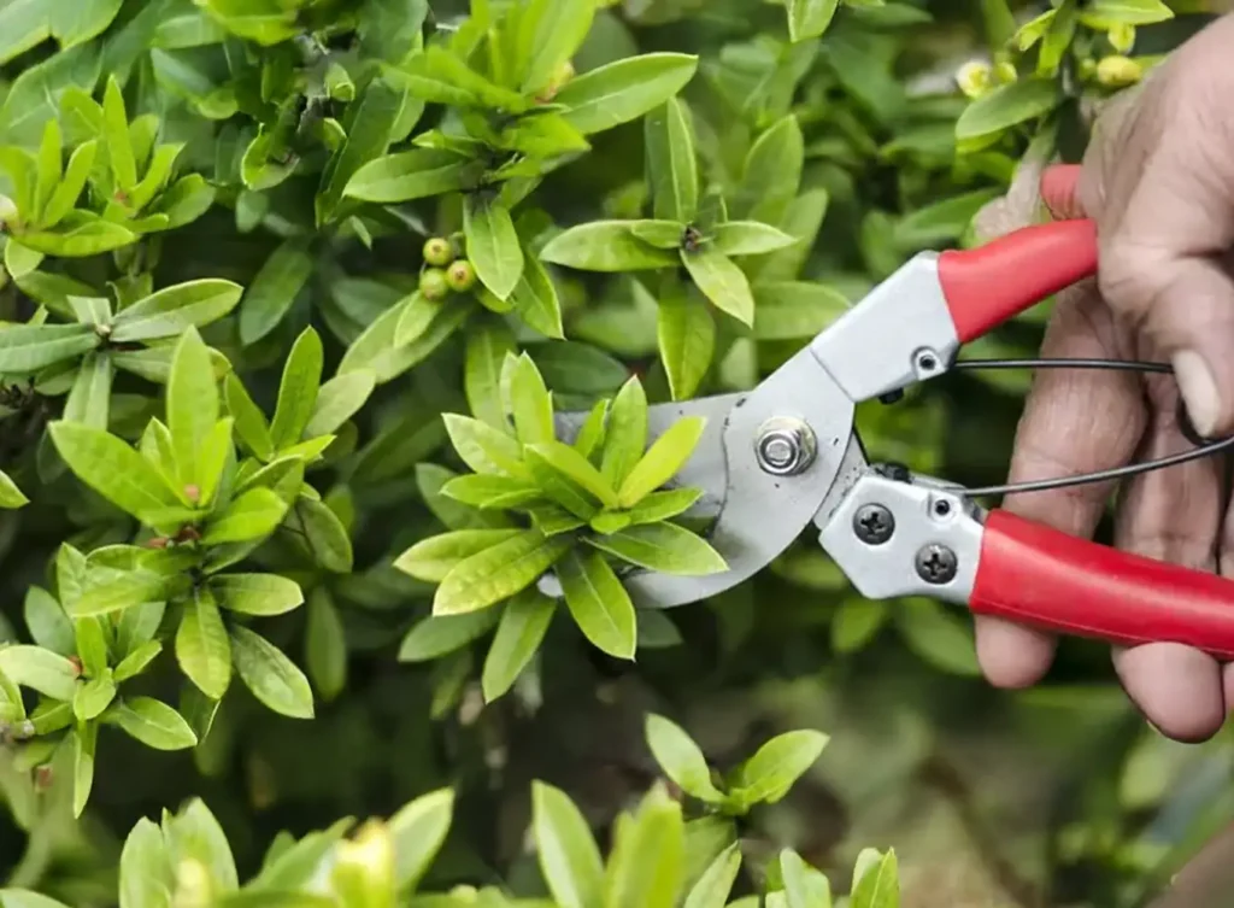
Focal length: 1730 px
* **the green leaf at (192,404) est. width:** 0.009m
* **length (the green leaf at (192,404)):** 0.027m
